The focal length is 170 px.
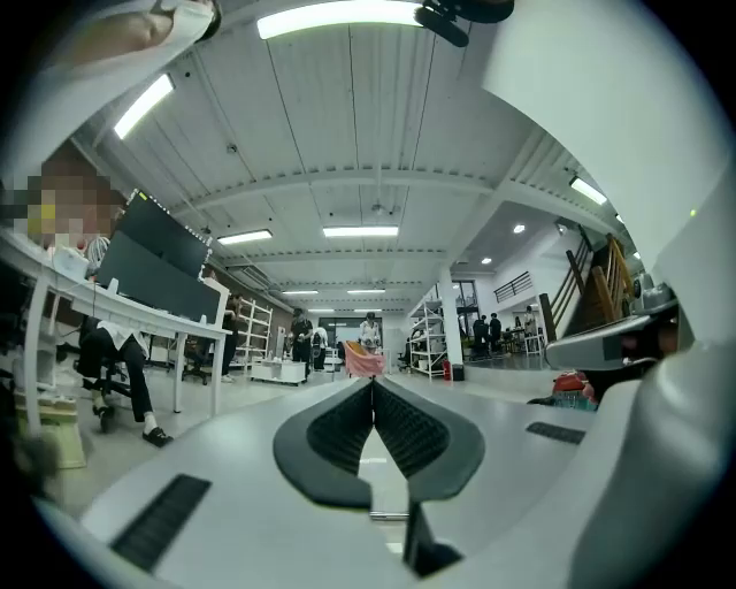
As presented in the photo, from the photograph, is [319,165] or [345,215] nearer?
[319,165]

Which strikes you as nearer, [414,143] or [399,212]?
[414,143]

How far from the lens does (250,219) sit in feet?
8.915

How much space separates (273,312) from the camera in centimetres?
465.6

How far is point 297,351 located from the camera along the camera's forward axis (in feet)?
10.836

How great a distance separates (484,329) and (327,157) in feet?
17.505

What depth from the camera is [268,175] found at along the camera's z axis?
196.5 cm

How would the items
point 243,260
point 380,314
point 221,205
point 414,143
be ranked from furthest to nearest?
point 380,314, point 243,260, point 221,205, point 414,143

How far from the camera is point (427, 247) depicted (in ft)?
12.559

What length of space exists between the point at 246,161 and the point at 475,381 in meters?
5.080

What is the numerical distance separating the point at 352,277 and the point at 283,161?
3.503 metres

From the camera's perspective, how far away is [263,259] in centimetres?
390.5

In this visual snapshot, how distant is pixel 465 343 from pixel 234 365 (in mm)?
6285

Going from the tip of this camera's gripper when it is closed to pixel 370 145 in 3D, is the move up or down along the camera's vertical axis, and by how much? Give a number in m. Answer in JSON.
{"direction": "up", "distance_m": 1.809}

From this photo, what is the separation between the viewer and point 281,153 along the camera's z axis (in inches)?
66.87

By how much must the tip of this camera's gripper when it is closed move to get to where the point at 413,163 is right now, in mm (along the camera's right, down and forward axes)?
(560, -1731, 1816)

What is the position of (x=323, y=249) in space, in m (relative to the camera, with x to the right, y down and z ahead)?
(-1.056, -0.992, 3.835)

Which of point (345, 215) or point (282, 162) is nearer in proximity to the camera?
point (282, 162)

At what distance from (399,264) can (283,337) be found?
3.795 meters

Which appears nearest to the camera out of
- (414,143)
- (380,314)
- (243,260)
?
(414,143)

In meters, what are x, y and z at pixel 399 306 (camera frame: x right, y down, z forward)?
(0.886, 0.428, 5.103)

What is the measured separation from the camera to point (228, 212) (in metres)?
2.467

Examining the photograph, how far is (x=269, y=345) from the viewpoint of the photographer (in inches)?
171.41

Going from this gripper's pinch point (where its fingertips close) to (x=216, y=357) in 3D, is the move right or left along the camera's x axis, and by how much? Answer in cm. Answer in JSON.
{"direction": "left", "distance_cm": 110.2}

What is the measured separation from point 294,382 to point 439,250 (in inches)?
163.46

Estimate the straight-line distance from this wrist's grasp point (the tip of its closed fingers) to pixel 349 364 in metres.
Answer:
2.975

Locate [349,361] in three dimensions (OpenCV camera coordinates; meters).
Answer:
(-0.356, 1.190, 2.829)
